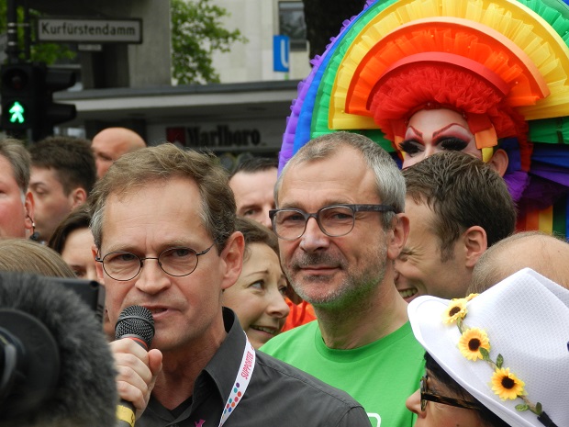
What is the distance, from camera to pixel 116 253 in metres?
2.76

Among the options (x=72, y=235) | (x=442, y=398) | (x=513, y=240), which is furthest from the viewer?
(x=72, y=235)

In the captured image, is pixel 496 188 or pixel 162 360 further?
pixel 496 188

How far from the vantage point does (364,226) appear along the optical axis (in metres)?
3.51

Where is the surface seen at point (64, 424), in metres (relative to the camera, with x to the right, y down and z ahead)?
(-0.24, 0.23, 1.10)

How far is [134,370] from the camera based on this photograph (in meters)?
2.18

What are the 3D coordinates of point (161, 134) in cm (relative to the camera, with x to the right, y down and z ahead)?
(-192, -123, 1562)

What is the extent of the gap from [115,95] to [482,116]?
10080 mm

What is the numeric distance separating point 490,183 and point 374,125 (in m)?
1.06

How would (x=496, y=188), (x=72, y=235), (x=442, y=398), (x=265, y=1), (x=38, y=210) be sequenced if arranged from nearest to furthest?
(x=442, y=398)
(x=496, y=188)
(x=72, y=235)
(x=38, y=210)
(x=265, y=1)

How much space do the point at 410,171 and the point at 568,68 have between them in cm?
93

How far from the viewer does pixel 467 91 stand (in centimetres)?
438

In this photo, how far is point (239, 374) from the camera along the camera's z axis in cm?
269

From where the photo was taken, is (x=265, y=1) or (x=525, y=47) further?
(x=265, y=1)

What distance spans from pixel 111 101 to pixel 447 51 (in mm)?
10063

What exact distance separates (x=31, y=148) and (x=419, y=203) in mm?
3738

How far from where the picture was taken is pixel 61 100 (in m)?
14.5

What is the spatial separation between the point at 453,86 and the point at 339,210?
1.18 metres

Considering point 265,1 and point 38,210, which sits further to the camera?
point 265,1

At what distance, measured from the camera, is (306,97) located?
16.6ft

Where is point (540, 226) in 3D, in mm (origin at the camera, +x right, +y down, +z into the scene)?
(1149, 58, 4512)

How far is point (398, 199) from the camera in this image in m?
3.63

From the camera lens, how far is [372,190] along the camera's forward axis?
3576 millimetres
